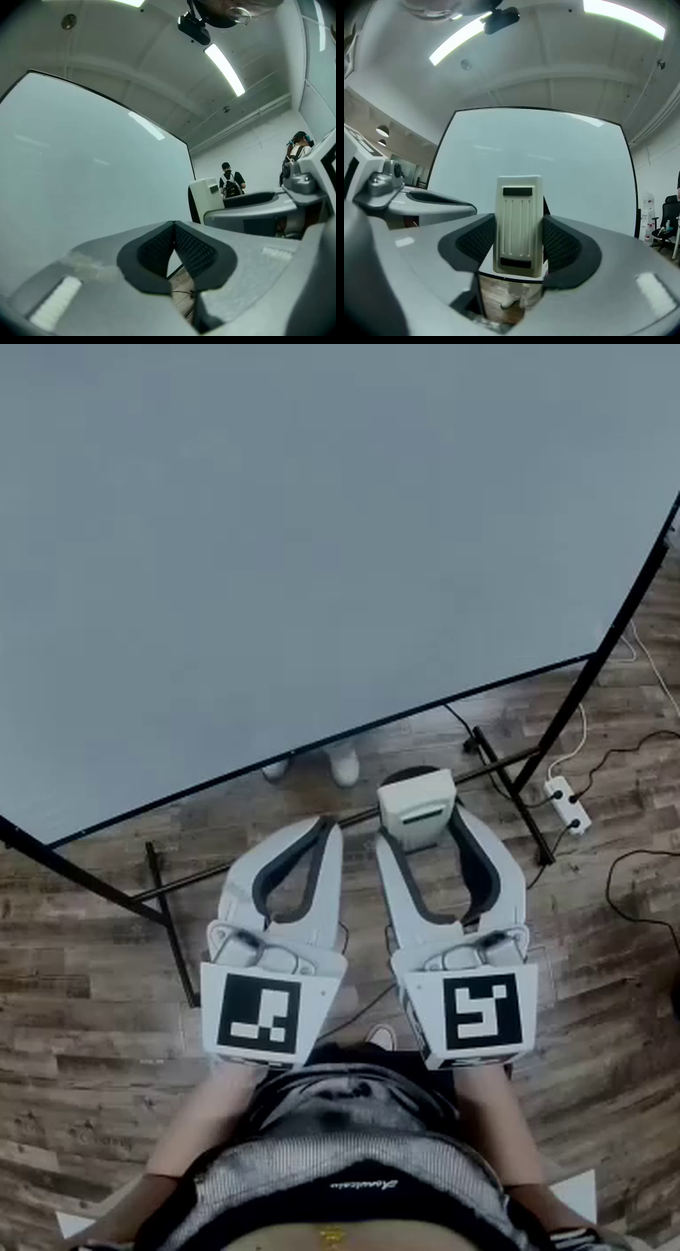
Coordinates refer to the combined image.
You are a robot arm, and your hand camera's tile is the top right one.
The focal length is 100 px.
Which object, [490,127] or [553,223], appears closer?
[553,223]

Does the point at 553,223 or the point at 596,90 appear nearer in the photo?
the point at 553,223

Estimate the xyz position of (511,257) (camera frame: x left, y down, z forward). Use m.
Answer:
(0.002, 0.095, 0.085)

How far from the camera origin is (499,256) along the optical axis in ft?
0.286

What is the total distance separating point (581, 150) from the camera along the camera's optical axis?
46.7 cm

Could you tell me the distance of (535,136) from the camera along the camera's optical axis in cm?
52.3

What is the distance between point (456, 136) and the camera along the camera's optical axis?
0.592m

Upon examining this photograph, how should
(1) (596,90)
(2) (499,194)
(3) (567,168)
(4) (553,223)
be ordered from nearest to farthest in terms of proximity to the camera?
(4) (553,223)
(2) (499,194)
(3) (567,168)
(1) (596,90)

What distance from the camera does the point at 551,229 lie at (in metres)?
0.073

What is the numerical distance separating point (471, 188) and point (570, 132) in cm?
63.4

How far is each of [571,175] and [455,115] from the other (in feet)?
2.869

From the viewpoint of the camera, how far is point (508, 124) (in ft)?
1.861

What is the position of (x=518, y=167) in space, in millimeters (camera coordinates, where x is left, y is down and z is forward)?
(-30, -5, 483)

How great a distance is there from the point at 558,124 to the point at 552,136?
10.1 cm

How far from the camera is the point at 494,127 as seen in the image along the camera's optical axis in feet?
1.883

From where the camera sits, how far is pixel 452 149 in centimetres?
56.7

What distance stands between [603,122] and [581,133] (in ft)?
0.873

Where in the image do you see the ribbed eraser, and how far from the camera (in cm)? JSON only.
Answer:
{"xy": [518, 224], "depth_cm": 9.1}
